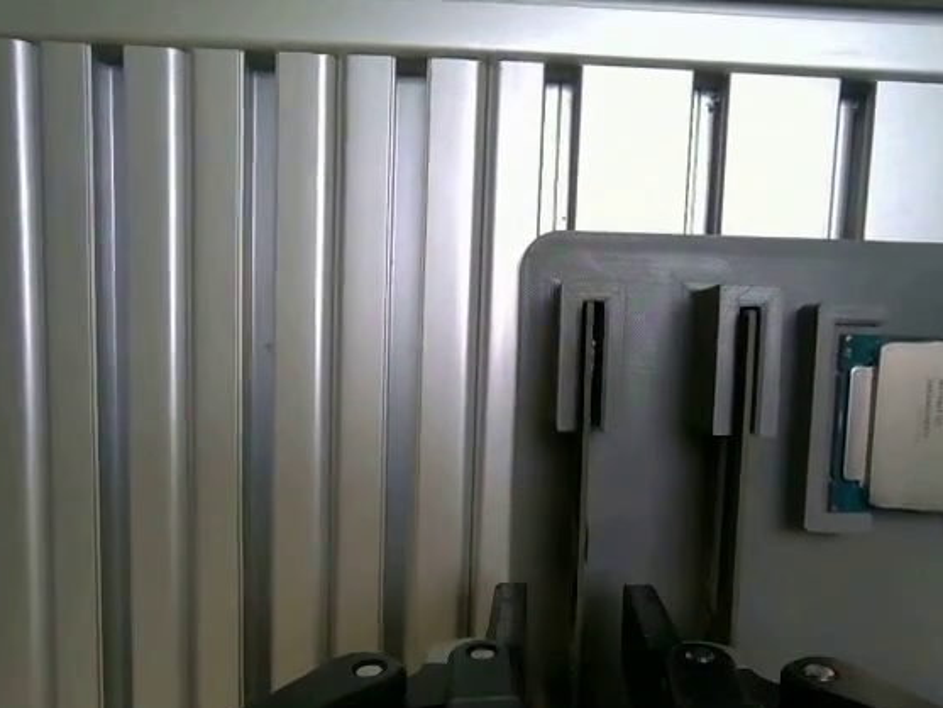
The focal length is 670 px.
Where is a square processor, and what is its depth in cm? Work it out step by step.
Location: (938, 415)
Endpoints: (936, 510), (941, 340)
Apparent size = sqrt((941 - 936)**2 + (510 - 340)**2) = 170 px
Real size ~ 4.2 cm
Depth = focal length * real size / apparent size = 670 * 4.2 / 170 = 16.6 cm
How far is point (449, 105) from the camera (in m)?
0.177
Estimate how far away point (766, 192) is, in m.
0.179
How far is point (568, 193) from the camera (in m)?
0.180
